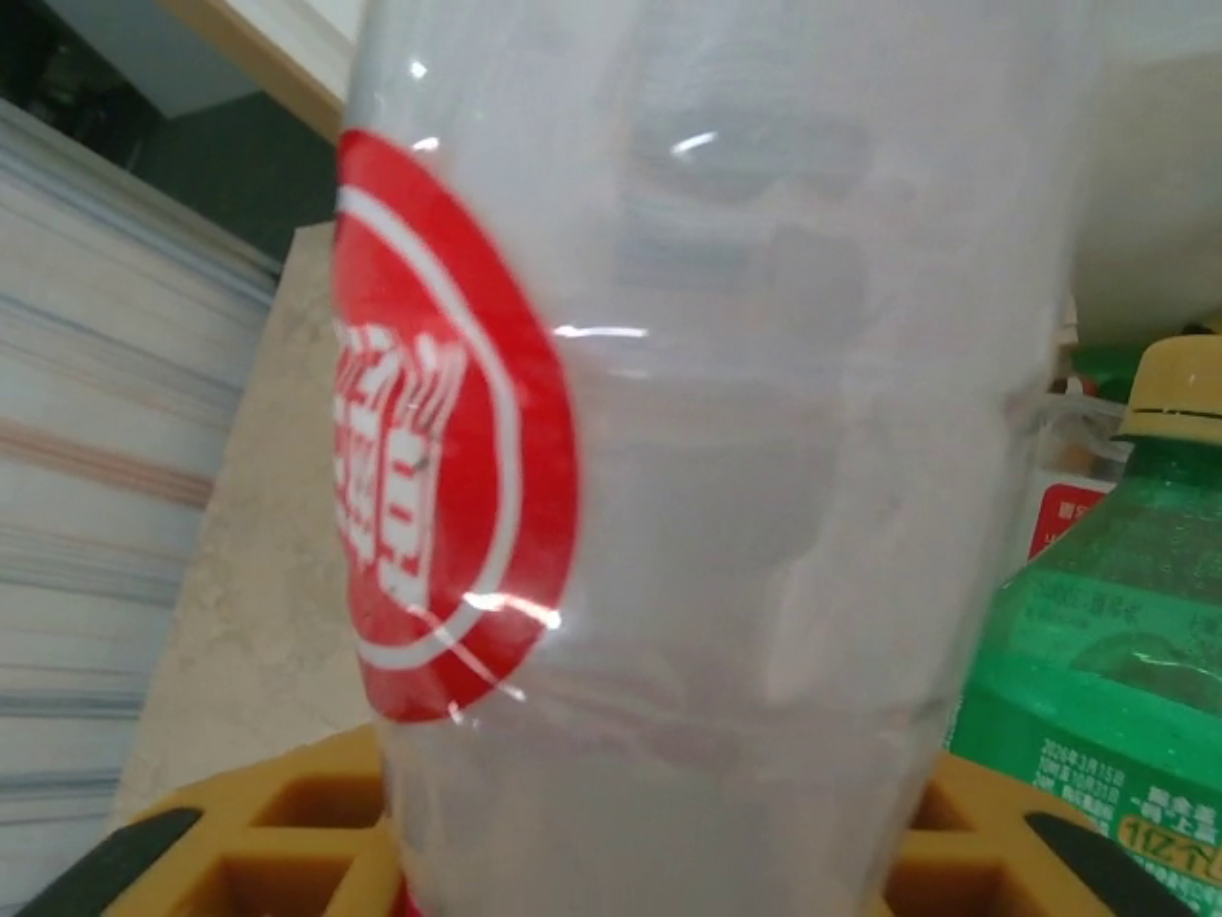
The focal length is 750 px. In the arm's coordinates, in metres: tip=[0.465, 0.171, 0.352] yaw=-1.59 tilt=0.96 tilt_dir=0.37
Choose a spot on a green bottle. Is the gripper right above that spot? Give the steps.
Green bottle: pixel (1098, 652)
Spot straight below the gripper: (612, 725)
Offset right in the picture: about 0.056 m
Offset up in the picture: about 0.010 m
Picture right, in the arm's axes = (cos(yaw), sin(yaw)) = (cos(-1.59), sin(-1.59)) = (-0.019, -1.000)
Picture up, in the arm's axes = (-sin(yaw), cos(yaw)) = (1.000, -0.019)
Move = offset right * picture right + offset up * picture up = 0.056 * (-0.019, -1.000) + 0.010 * (1.000, -0.019) = (0.009, -0.056) m
New position = tip + move = (0.465, 0.171) + (0.009, -0.056) = (0.474, 0.115) m
Distance to move = sqrt(0.009^2 + (-0.056)^2) = 0.057 m
Lined up (within 0.02 m)? 0.057 >= 0.02, so no
